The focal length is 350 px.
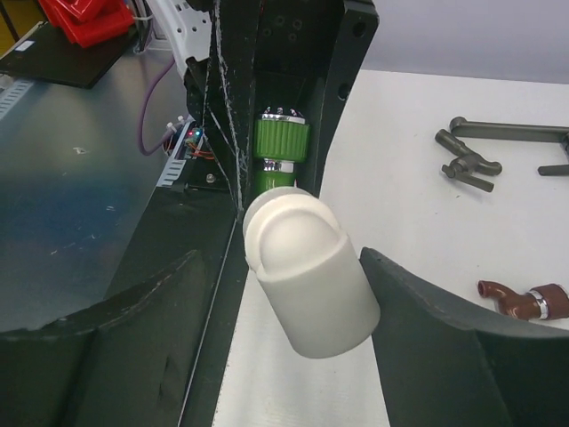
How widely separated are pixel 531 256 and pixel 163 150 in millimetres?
543

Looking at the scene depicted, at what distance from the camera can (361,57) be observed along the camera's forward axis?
7.57 inches

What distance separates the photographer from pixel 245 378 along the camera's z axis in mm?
363

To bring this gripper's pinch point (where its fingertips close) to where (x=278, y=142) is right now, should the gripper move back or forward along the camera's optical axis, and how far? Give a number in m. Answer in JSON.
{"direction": "forward", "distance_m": 0.043}

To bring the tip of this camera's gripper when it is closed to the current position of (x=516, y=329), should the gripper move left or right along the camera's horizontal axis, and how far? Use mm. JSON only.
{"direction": "right", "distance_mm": 48}

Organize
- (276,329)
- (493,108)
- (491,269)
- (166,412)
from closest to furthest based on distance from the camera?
(166,412) → (276,329) → (491,269) → (493,108)

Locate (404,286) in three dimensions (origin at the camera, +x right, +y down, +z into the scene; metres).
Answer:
(0.035, 0.020, 0.103)

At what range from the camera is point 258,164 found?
0.651 ft

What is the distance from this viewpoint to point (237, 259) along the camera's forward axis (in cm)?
44.2

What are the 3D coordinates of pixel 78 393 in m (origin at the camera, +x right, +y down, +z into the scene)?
(-0.037, 0.031, 0.061)

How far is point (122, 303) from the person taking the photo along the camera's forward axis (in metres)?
0.089

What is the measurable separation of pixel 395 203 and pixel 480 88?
0.324m

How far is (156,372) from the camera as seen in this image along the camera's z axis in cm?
9.7

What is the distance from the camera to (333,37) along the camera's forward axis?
0.609 feet

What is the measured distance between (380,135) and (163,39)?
51.5 cm

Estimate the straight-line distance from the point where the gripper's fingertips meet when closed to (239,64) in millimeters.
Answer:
103

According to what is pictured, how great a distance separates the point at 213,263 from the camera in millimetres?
436

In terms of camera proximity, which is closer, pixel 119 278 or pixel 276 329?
pixel 276 329

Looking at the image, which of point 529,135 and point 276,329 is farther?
point 529,135

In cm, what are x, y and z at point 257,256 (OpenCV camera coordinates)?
(-0.9, 1.3, 11.5)

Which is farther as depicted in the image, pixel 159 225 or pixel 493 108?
pixel 493 108

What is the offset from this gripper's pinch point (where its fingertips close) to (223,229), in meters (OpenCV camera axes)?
(-0.081, -0.001, 0.314)

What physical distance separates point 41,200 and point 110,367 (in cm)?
53.6

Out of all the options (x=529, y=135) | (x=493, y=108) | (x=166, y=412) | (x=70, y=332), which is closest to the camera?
(x=70, y=332)

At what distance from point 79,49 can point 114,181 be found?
0.362m

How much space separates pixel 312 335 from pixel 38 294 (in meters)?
0.437

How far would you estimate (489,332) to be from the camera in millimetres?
66
